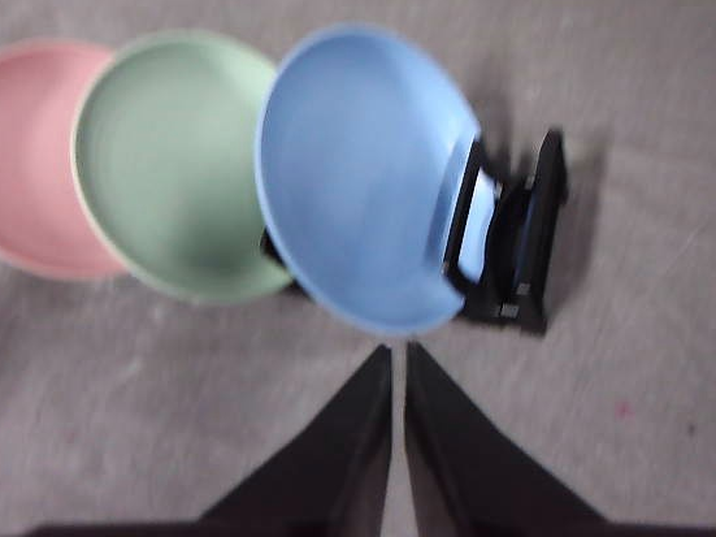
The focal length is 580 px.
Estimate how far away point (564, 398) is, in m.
0.372
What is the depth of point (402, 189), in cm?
41.9
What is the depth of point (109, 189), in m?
0.378
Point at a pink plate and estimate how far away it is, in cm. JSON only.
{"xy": [29, 87], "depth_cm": 47.9}
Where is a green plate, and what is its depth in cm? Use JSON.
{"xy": [161, 143], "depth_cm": 41.4}
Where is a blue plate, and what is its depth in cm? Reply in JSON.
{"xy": [367, 133], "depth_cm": 40.1}
